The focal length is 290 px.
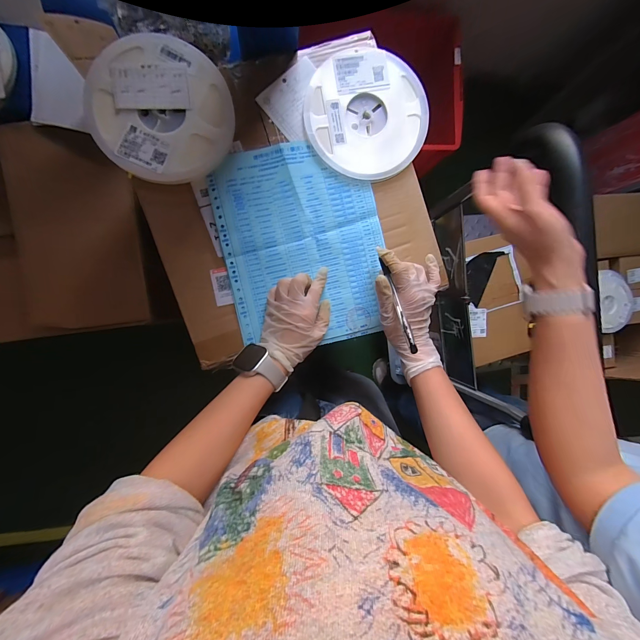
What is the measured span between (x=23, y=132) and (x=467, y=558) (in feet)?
2.693

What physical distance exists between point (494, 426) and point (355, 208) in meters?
0.551

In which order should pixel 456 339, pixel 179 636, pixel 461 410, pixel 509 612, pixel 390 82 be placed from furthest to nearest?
pixel 456 339
pixel 390 82
pixel 461 410
pixel 509 612
pixel 179 636

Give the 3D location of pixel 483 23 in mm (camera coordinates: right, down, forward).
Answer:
(749, -1356, 1340)

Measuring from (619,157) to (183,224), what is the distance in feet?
4.950

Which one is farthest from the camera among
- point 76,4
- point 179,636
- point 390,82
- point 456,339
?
point 456,339

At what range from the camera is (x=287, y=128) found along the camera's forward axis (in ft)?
1.359

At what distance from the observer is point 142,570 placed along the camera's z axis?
188 millimetres

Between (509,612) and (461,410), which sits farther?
(461,410)

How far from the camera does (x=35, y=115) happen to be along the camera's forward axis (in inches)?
20.59

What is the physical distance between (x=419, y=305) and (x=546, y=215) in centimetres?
15.2

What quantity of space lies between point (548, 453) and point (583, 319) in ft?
0.458

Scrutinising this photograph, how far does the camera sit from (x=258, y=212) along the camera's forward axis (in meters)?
0.409

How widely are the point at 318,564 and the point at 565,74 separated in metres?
1.867

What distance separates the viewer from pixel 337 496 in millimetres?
204

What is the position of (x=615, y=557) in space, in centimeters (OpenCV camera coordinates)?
(23.3, 18.7, 23.0)

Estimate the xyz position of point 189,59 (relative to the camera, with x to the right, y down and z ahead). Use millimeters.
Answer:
(-168, -335, 376)

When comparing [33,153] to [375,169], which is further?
[33,153]

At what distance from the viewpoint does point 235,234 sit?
0.404 m

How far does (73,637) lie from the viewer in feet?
0.489

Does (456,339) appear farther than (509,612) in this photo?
Yes

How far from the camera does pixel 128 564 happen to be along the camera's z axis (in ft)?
0.616

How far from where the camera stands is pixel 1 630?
6.06 inches
